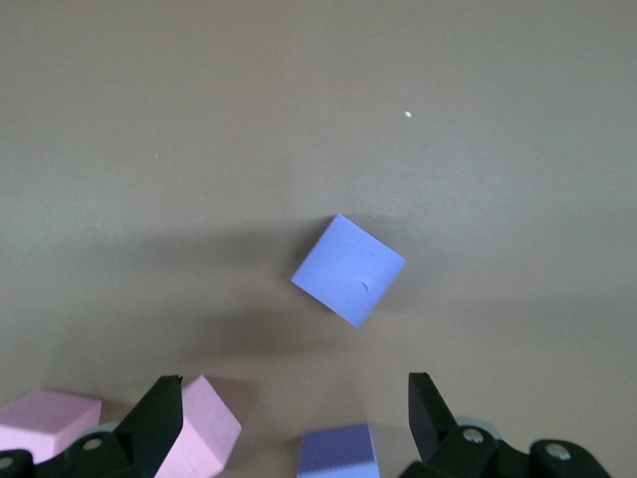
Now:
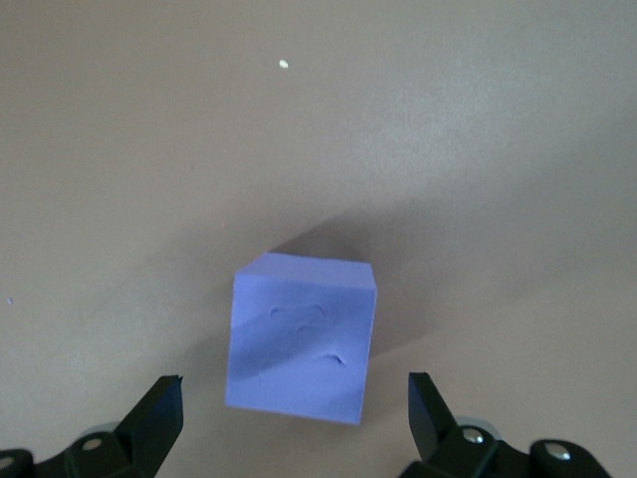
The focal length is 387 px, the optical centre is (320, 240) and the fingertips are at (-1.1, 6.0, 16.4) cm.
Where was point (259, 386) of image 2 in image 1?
[315, 278]
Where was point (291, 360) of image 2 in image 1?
[341, 274]
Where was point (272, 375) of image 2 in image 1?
[326, 276]
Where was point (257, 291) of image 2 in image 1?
[345, 228]
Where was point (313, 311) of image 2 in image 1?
[368, 255]
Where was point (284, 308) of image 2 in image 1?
[354, 245]
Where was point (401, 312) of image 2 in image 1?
[399, 290]
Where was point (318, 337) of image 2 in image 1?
[363, 269]
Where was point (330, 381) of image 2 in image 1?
[356, 297]
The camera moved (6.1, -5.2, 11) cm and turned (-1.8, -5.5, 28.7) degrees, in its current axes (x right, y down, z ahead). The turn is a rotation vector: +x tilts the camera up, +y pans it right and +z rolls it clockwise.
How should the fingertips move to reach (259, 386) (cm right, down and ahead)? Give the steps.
In image 1: (315, 278)
Lens distortion: small
With the camera's turn undone = (315, 278) rotated by (1.8, 5.5, -28.7) degrees = (367, 255)
Disparity in y = 255 − 386 = -131 px
Pixels from centre = 255 − 240 = 15 px
Depth = (focal length × move down − pixels from centre × move ahead) / disparity = (387 × (-5.2) − 15 × 11) / (-131) = (-2012.4 − 165) / (-131) = -2177.4 / (-131) = 16.6 cm
Right of the camera = (x − centre x) × depth / focal length = (259 − 320) × 16.6 / 387 = -2.6 cm
Down from the camera = (y − centre y) × depth / focal length = (386 − 240) × 16.6 / 387 = 6.3 cm
Offset = (right, down, depth) − fingertips = (-2.6, 6.3, 16.6) − (-1.1, 6.0, 16.4) = (-1.5, 0.3, 0.2) cm
Between the fingers? yes
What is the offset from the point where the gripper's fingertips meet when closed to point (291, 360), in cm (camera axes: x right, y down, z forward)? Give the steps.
In image 1: (341, 274)
Lens distortion: small
With the camera's turn undone = (341, 274) rotated by (1.8, 5.5, -28.7) degrees = (388, 239)
Disparity in y = 239 − 360 = -121 px
Pixels from centre = 239 − 240 = -1 px
Depth = (focal length × move down − pixels from centre × move ahead) / disparity = (387 × (-5.2) − (-1) × 11) / (-121) = (-2012.4 − (-11)) / (-121) = -2001.4 / (-121) = 16.5 cm
Right of the camera = (x − centre x) × depth / focal length = (291 − 320) × 16.5 / 387 = -1.2 cm
Down from the camera = (y − centre y) × depth / focal length = (360 − 240) × 16.5 / 387 = 5.1 cm
Offset = (right, down, depth) − fingertips = (-1.2, 5.1, 16.5) − (-1.1, 6.0, 16.4) = (-0.1, -0.9, 0.1) cm
Between the fingers? yes
